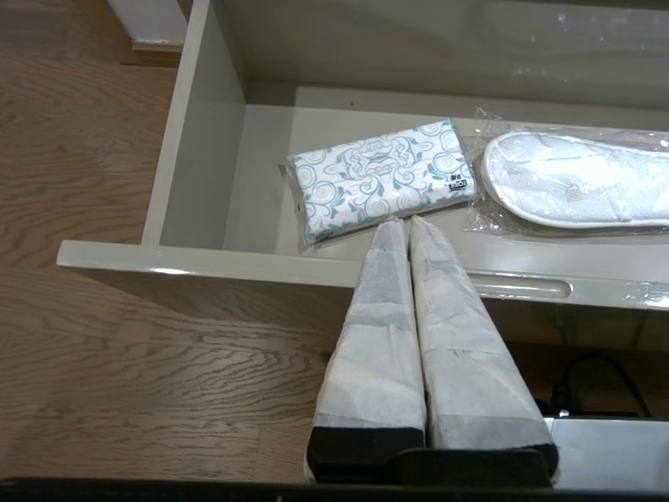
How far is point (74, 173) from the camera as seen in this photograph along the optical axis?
103.8 centimetres

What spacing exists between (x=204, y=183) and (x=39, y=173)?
755 millimetres

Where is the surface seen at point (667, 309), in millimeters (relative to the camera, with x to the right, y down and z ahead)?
(218, 39, 278)

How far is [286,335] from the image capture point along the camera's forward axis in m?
0.913

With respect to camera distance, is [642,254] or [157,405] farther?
[157,405]

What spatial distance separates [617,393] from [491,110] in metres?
0.617

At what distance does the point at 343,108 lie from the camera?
0.564 metres

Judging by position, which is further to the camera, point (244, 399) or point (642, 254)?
point (244, 399)

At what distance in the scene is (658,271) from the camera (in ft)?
1.554

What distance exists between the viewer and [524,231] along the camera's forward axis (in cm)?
49.2

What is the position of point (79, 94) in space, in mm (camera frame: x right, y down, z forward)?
(-589, -363, 1087)

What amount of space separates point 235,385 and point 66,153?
0.652m

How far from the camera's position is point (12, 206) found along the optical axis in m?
1.027

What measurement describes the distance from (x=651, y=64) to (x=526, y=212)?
0.211 meters

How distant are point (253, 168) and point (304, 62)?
0.138m

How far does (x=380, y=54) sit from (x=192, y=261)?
0.316 metres

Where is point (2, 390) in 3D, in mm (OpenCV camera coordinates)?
(-649, 275, 919)

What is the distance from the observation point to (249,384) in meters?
0.890

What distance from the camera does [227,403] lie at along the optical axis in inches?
34.72

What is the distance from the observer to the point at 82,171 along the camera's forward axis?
103.8 centimetres
